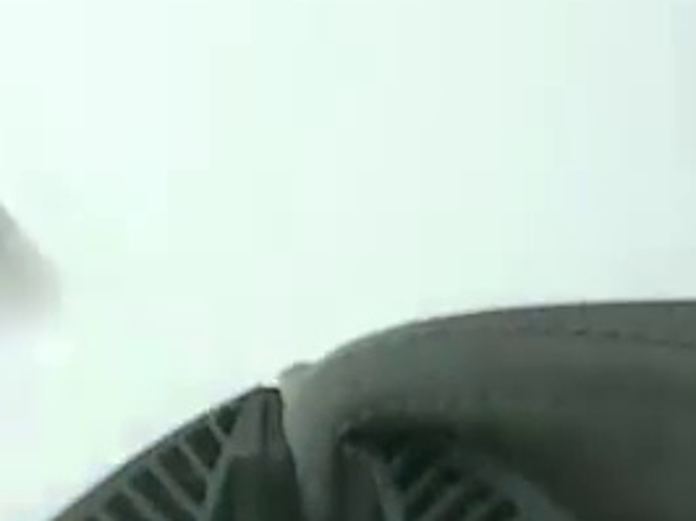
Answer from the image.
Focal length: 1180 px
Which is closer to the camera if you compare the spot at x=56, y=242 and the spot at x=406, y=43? the spot at x=406, y=43
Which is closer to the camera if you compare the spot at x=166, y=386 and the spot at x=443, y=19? the spot at x=443, y=19
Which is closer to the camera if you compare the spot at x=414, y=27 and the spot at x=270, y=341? the spot at x=414, y=27
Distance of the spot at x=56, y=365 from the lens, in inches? 24.5in
